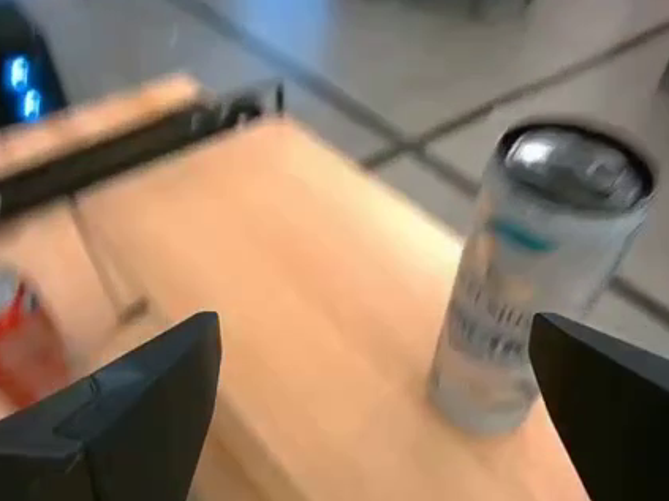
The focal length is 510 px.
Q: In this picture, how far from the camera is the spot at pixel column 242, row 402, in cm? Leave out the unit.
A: 28.1
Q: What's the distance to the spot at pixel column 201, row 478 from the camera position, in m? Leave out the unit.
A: 0.392
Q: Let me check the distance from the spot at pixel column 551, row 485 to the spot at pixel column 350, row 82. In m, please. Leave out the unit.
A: 2.488
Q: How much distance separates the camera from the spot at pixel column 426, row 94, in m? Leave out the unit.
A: 2.474
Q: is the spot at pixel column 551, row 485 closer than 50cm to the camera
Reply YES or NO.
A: YES
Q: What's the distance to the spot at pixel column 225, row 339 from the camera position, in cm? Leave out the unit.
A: 31.0
